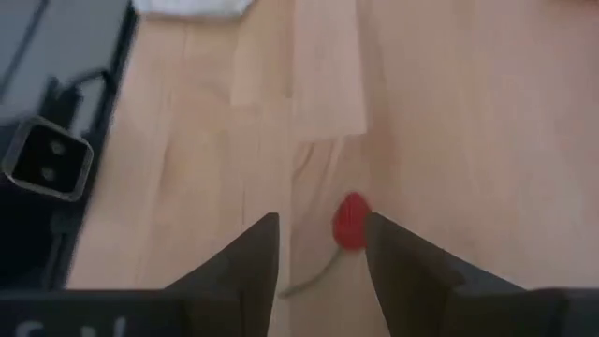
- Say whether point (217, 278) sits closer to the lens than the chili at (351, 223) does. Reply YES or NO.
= YES
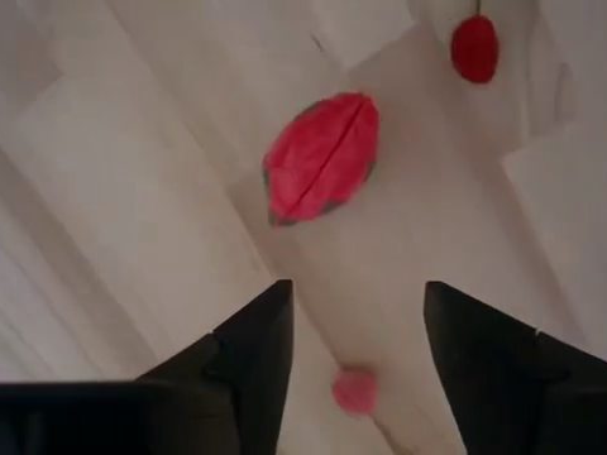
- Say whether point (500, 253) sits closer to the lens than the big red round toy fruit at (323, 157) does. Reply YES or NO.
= NO
